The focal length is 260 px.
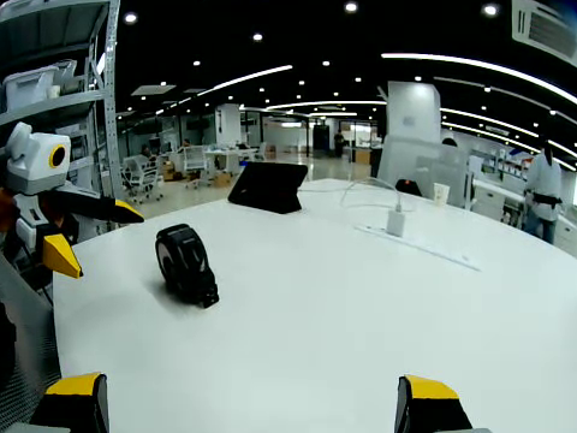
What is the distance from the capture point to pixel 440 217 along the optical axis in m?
0.71

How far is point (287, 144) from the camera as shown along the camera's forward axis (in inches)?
208.96

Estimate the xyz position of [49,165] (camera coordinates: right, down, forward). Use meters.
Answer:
(-0.243, -0.067, 0.175)

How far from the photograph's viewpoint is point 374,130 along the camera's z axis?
5226 millimetres

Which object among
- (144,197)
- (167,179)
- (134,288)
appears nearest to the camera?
(134,288)

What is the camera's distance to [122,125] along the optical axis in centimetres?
450.3

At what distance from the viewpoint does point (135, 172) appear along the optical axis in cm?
414.4

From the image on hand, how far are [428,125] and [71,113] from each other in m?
5.45

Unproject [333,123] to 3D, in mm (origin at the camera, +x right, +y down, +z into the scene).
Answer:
(1023, -2055, 5295)

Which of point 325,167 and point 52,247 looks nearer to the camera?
point 52,247

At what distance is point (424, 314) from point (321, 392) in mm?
178

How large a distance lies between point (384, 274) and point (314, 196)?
500 mm

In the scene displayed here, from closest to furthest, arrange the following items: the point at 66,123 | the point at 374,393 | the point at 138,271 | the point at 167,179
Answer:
the point at 374,393 → the point at 138,271 → the point at 66,123 → the point at 167,179

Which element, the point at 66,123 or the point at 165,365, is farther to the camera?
the point at 66,123

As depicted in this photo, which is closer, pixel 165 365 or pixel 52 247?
pixel 52 247

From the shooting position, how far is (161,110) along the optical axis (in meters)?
4.82

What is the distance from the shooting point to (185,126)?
502.8 centimetres

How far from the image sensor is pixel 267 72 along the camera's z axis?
4.45 meters

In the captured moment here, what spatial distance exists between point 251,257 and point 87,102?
1.00 meters

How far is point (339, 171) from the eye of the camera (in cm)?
466.4

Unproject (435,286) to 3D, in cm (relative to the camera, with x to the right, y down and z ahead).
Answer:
(23.0, 9.7, 33.4)

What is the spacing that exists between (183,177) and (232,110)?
1887 mm

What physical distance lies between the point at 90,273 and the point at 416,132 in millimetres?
5456
